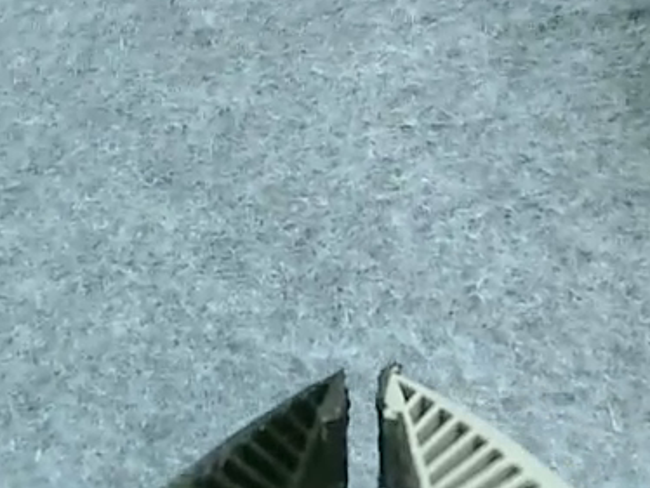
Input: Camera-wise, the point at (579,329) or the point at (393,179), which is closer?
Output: point at (579,329)
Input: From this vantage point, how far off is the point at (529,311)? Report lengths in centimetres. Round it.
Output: 17
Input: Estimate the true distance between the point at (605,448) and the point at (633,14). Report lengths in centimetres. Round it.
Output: 10
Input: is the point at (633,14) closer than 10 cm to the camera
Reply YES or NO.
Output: NO
